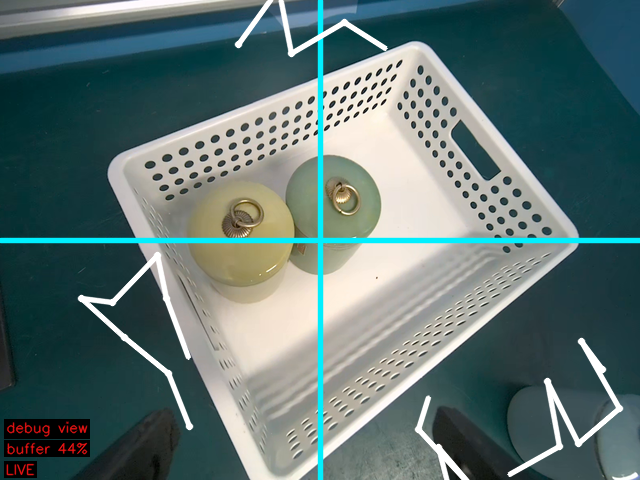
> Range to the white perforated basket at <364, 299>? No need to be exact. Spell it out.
two hundred eighty-five millimetres
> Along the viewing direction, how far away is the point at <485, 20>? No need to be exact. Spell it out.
four hundred eighty-five millimetres
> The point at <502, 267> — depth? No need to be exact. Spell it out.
three hundred four millimetres
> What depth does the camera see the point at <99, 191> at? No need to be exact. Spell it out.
two hundred seventy-two millimetres
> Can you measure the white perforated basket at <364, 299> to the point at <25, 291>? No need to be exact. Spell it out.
three hundred twenty-two millimetres
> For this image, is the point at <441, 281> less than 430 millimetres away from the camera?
yep
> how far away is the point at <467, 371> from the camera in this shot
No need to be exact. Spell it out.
two hundred eighty-two millimetres
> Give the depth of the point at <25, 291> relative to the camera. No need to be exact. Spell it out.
two hundred twenty-eight millimetres
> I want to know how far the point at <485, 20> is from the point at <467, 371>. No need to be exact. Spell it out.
five hundred twenty-three millimetres
